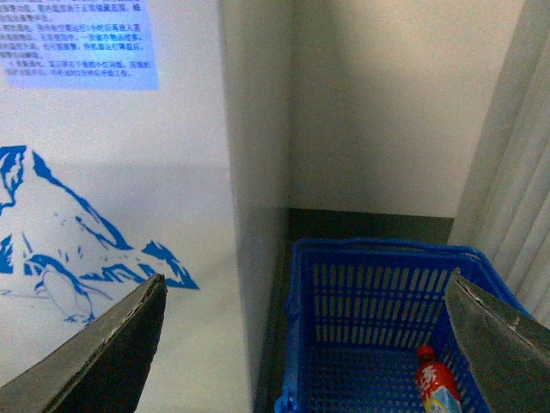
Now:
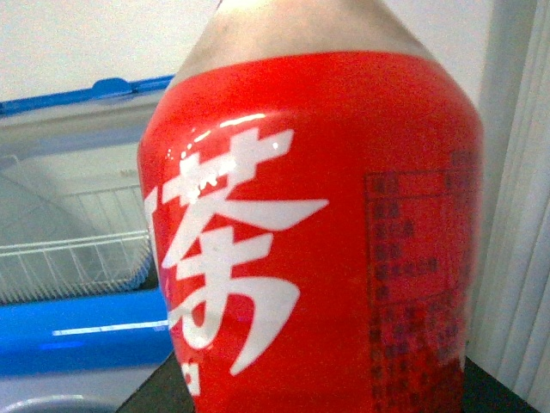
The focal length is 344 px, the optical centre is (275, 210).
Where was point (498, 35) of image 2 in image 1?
out of view
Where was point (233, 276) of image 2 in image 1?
moved
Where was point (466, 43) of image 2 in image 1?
out of view
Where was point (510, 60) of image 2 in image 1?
out of view
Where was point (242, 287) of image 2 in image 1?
moved
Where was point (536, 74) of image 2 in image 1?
out of view
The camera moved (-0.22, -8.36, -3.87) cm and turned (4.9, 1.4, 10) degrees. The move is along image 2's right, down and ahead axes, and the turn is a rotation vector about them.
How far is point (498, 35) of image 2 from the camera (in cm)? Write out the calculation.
Same point in image 1: out of view, so can't triangulate
Depth: about 52.6 cm
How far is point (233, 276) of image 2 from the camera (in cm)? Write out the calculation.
Same point in image 1: it moved, so can't triangulate
Depth: about 5.9 cm
